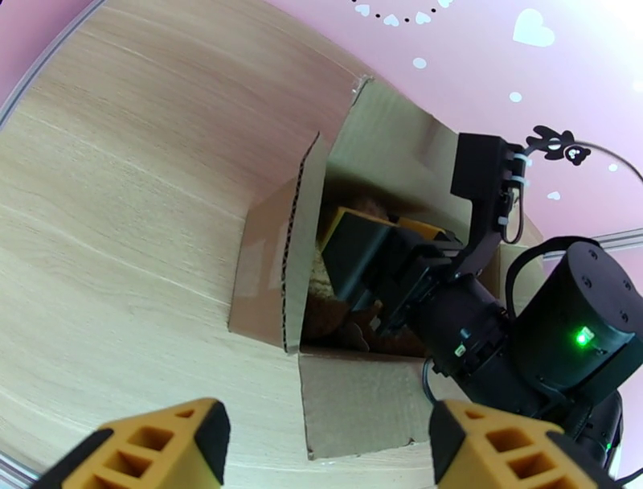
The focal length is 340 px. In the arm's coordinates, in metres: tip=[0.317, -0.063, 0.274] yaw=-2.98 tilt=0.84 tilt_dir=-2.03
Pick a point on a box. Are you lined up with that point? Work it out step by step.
Box: at (391, 154)
Going straight down, the gripper lands at: (183, 336)
Gap right in the image ~ 0.109 m
Gap up in the image ~ 0.144 m
Image right, in the arm's axes = (cos(yaw), sin(yaw)) = (cos(-2.98), sin(-2.98)) = (-0.987, -0.161)
Image up, in the arm's axes = (-sin(yaw), cos(yaw)) = (0.161, -0.987)
Move = gap right * image right + gap up * image up = 0.109 * (-0.987, -0.161) + 0.144 * (0.161, -0.987) = (-0.084, -0.160) m
New position = tip + move = (0.317, -0.063) + (-0.084, -0.160) = (0.233, -0.223) m
Distance to move = sqrt((-0.084)**2 + (-0.160)**2) = 0.181 m
Lined up (within 0.02 m)? 0.181 >= 0.02, so no
